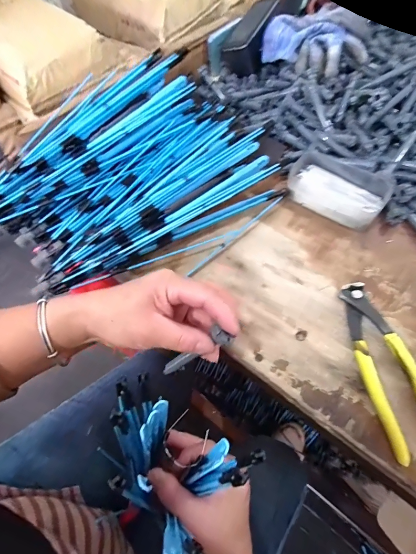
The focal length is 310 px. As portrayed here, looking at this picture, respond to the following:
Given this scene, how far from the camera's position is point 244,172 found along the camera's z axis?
0.368 metres

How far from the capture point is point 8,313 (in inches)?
9.73

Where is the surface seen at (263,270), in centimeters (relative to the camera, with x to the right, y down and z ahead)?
(6.6, -0.8, 36.3)

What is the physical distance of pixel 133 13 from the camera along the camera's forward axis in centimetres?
159.7

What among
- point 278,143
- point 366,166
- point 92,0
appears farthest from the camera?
point 92,0

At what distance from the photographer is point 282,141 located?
1.492 ft

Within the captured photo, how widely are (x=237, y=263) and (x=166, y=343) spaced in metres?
0.164

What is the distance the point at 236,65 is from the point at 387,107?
0.259 meters

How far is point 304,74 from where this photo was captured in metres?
0.460

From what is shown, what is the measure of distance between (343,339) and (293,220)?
0.164 m

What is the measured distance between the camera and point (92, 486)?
37.7 centimetres

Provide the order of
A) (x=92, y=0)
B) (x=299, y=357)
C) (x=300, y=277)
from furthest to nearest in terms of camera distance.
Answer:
1. (x=92, y=0)
2. (x=300, y=277)
3. (x=299, y=357)

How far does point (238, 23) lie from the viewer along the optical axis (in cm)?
53.9

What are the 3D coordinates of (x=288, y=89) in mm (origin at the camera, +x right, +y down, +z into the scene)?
(119, -278, 461)

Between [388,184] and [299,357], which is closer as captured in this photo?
[299,357]

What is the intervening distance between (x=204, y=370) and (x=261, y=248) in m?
0.529

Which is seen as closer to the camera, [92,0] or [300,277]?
[300,277]

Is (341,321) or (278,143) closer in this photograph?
(341,321)

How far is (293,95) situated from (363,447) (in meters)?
0.460

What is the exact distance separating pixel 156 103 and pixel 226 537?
452 mm

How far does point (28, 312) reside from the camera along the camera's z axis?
252 mm

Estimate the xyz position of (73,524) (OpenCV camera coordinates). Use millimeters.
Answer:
(-138, 255, 315)

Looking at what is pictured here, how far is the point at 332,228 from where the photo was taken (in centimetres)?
39.2
